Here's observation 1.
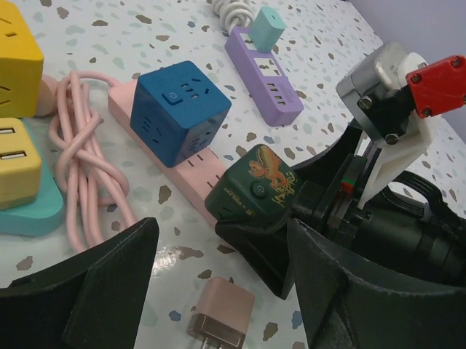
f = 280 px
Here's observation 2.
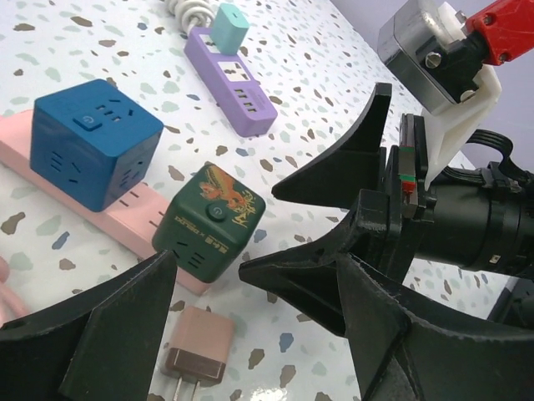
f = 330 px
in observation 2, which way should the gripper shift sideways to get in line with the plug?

left

